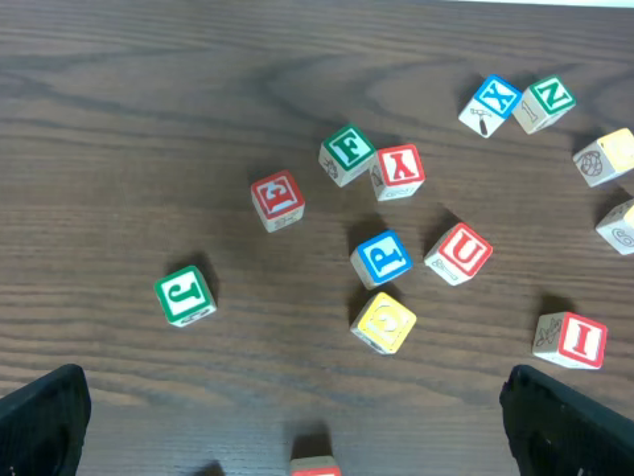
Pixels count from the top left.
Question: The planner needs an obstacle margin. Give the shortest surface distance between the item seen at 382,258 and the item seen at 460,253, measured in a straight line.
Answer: 20 millimeters.

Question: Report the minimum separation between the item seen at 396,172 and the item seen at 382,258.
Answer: 32 millimeters.

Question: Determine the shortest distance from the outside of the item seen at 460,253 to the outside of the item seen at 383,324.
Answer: 43 millimeters.

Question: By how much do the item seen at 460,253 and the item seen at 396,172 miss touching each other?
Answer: 39 millimeters.

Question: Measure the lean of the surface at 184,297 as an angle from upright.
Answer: 89°.

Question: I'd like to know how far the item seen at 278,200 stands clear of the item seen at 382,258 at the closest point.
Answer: 46 millimeters.

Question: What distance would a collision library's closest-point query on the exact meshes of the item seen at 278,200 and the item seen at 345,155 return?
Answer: 32 millimeters.

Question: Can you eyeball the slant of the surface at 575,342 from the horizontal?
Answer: 1°.

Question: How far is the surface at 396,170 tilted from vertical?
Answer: 90°.

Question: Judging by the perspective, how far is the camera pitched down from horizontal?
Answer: 73°.

